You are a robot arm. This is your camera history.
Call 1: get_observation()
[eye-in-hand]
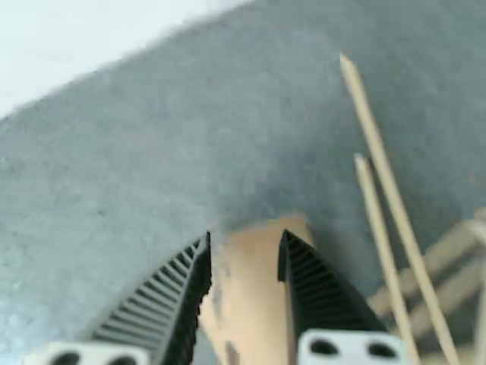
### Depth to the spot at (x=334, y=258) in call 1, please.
The camera's distance to the spot at (x=334, y=258) in call 1 comes out to 18 cm.

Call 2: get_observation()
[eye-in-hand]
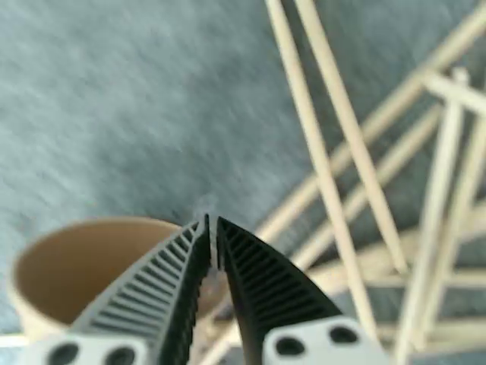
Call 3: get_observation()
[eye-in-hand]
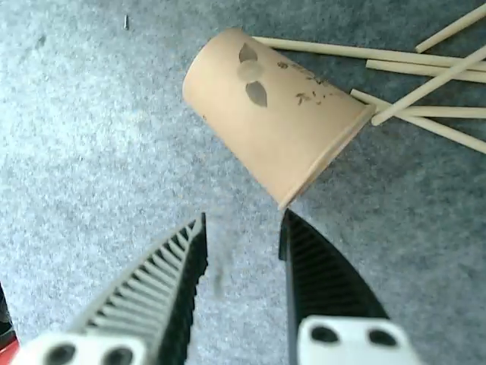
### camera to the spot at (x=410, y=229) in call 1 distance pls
The camera depth at the spot at (x=410, y=229) in call 1 is 17 cm.

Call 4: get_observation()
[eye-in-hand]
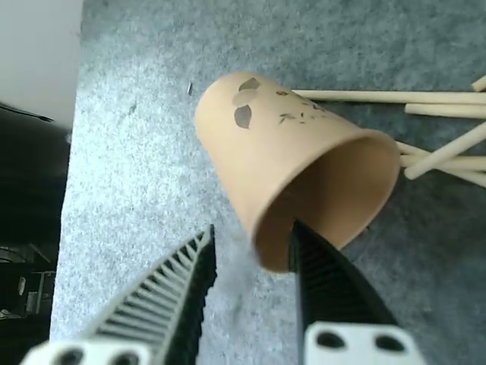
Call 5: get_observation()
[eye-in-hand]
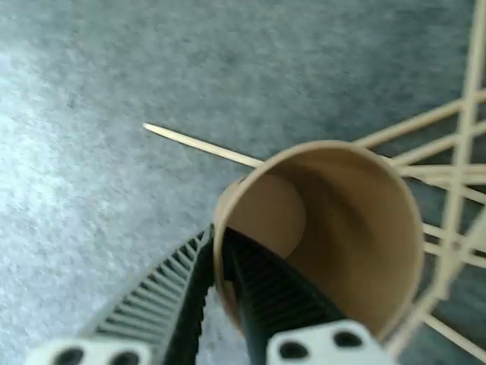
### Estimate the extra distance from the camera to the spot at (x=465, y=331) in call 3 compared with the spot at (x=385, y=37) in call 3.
The distance from the camera to the spot at (x=465, y=331) in call 3 exceeds that to the spot at (x=385, y=37) in call 3 by 3 cm.

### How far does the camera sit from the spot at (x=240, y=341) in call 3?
The spot at (x=240, y=341) in call 3 has a depth from the camera of 26 cm.

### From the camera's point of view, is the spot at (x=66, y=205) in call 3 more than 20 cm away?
Yes.

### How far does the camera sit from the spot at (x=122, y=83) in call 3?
From the lens, the spot at (x=122, y=83) in call 3 is about 23 cm away.

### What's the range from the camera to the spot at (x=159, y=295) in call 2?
Looking through the camera, the spot at (x=159, y=295) in call 2 is about 9 cm away.

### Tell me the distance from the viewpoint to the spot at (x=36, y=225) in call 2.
The camera depth at the spot at (x=36, y=225) in call 2 is 18 cm.

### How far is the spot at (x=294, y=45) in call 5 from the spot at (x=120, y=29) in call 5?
Straight-line distance, the spot at (x=294, y=45) in call 5 to the spot at (x=120, y=29) in call 5: 11 cm.

